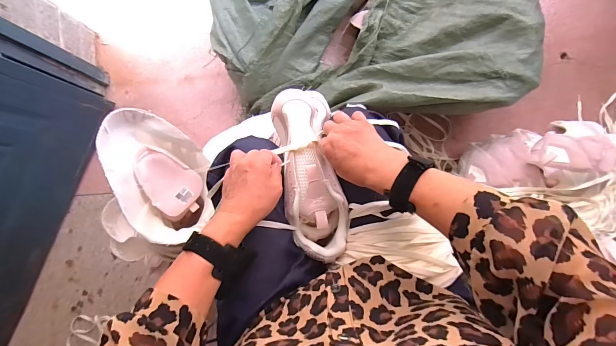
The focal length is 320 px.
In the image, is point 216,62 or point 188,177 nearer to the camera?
point 188,177

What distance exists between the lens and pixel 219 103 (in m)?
0.96

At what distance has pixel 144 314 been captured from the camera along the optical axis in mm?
281

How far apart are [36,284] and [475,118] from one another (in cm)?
134.6

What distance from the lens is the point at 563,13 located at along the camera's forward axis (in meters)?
0.87

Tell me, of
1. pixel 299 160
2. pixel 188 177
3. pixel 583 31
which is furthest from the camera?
pixel 583 31

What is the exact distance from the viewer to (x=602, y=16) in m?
0.87

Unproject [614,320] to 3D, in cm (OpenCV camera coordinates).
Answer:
(19.2, 9.2, 19.9)

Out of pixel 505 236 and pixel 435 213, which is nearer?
pixel 505 236

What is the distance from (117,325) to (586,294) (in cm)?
35.4

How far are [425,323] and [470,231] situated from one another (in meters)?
0.09

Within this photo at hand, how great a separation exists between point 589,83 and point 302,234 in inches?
38.59

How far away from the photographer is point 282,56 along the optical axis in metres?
0.73

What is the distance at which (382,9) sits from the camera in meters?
0.70

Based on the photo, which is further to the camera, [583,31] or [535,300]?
[583,31]

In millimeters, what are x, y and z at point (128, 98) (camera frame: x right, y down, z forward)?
(-545, -226, 968)

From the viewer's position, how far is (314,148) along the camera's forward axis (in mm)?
455

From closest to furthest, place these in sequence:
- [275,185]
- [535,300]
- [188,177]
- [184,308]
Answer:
[535,300] < [184,308] < [275,185] < [188,177]

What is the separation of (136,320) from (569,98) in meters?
1.10

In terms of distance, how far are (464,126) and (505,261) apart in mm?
720

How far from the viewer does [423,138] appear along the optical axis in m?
0.87

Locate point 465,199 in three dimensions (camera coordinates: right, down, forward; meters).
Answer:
(0.142, 0.024, 0.287)

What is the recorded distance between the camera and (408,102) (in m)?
0.65
